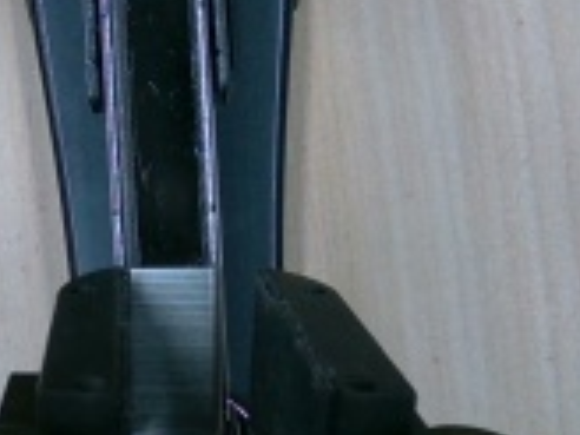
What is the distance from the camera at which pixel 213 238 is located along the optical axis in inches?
4.01

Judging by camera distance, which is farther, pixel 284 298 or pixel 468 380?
pixel 468 380

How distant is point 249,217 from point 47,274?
1.78 inches

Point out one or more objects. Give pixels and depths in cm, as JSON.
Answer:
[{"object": "staple strip", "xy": [171, 383], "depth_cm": 9.5}]

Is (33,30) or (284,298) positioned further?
(33,30)

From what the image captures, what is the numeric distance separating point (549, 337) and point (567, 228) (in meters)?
0.022

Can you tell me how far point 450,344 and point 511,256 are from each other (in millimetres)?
21

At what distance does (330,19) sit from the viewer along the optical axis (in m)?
0.165

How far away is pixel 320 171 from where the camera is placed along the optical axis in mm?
163

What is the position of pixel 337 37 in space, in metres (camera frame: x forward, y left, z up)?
(0.165, -0.009, 0.036)

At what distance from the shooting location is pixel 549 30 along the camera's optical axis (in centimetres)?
17.0

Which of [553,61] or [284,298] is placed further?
[553,61]

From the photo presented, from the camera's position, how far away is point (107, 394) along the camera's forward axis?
0.231ft

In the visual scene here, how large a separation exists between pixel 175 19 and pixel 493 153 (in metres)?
0.075

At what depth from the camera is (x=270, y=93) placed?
148mm

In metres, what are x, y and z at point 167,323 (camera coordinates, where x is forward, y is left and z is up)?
(0.096, 0.015, -0.013)

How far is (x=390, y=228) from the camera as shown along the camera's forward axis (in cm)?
16.4

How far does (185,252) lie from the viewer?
0.102 meters
